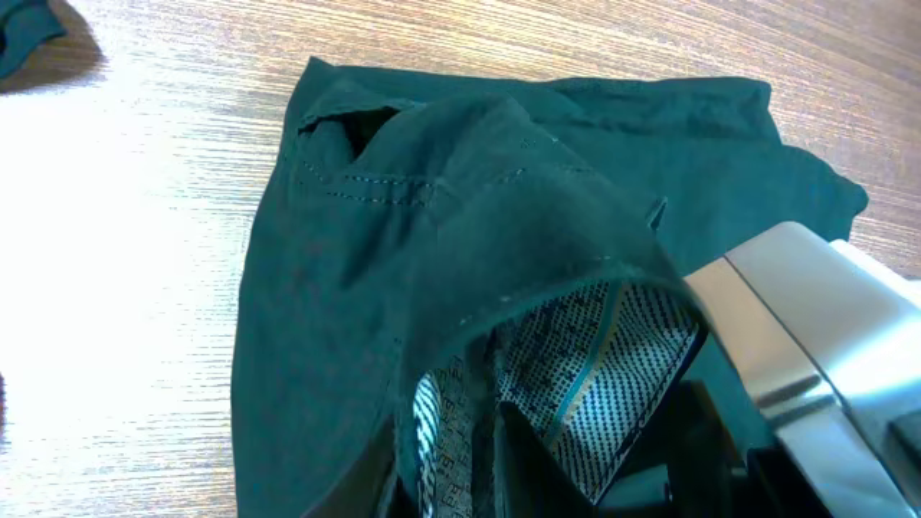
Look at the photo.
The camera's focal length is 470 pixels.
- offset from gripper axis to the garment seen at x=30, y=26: 6.9 inches left / 2.9 inches up
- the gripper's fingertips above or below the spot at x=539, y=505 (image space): above
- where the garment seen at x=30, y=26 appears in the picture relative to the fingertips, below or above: above
